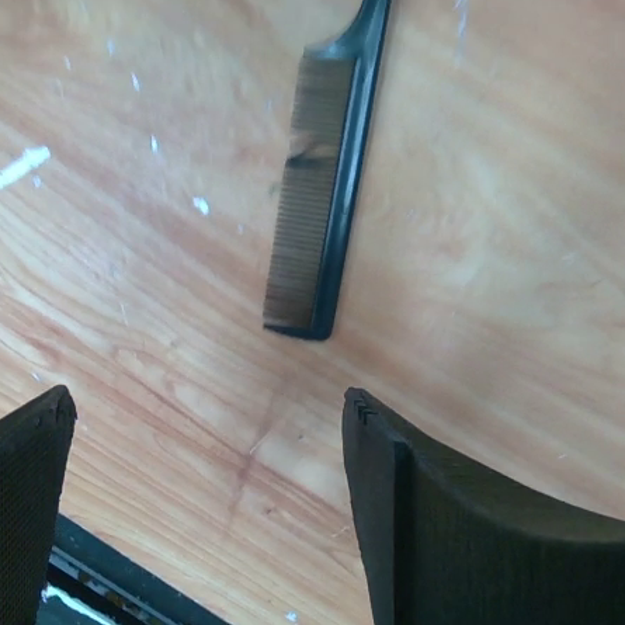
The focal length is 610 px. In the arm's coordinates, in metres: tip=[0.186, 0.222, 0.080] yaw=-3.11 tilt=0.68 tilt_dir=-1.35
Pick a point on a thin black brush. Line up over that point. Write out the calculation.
Thin black brush: pixel (340, 63)
Spot straight below the gripper: (247, 338)
Error right in the image ≈ 0.029 m
Error up in the image ≈ 0.091 m
Image right, in the arm's axes = (cos(yaw), sin(yaw)) = (cos(-3.11), sin(-3.11)) = (-1.000, -0.032)
Image up, in the arm's axes = (-sin(yaw), cos(yaw)) = (0.032, -1.000)
Move = error right * image right + error up * image up = 0.029 * (-1.000, -0.032) + 0.091 * (0.032, -1.000) = (-0.026, -0.092) m
Goal = tip + move = (0.186, 0.222) + (-0.026, -0.092) = (0.160, 0.130) m
Distance to move = sqrt((-0.026)^2 + (-0.092)^2) = 0.096 m
Lined up already (within 0.02 m)? 0.096 >= 0.02, so no
